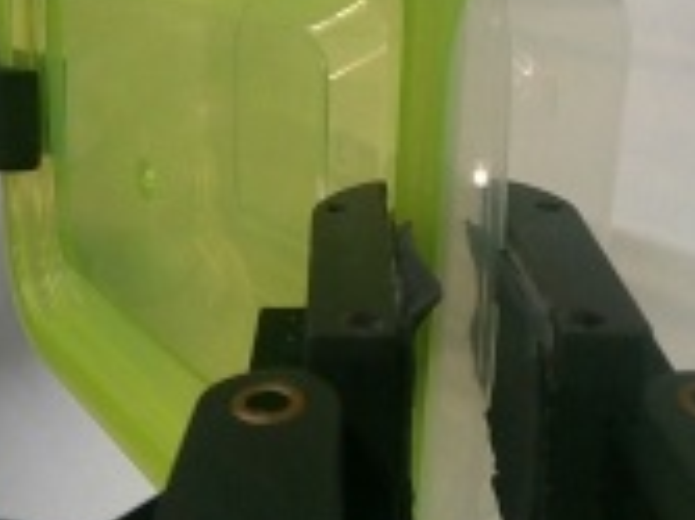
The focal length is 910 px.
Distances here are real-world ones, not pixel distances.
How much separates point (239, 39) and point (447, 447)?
101mm

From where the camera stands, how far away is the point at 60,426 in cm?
27.9

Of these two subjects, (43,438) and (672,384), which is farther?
(43,438)

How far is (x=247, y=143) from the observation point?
178 millimetres

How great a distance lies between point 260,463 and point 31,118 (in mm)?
179

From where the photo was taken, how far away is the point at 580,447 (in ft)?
0.24

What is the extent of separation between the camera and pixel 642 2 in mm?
210

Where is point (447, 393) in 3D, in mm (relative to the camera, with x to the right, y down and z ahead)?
(11, 15, 101)

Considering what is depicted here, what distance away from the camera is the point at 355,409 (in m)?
0.08

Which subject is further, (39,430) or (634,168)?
(39,430)

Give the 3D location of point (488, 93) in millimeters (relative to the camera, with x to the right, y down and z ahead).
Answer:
(15, -18, 95)

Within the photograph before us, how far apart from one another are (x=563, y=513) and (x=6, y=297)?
29.9cm

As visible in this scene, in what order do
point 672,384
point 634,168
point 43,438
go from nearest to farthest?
point 672,384 → point 634,168 → point 43,438

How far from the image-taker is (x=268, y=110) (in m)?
0.17

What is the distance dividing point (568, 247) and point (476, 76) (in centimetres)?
2.0

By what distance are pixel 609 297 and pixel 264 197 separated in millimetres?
109

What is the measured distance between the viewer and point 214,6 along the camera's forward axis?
0.18m

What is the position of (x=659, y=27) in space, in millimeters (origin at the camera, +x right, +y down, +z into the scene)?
(72, -54, 204)

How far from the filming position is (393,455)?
7.8 centimetres

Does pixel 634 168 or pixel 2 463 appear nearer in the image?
pixel 634 168

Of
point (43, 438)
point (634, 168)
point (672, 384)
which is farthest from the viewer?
point (43, 438)

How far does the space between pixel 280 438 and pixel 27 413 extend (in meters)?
0.25

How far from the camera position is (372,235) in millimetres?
96
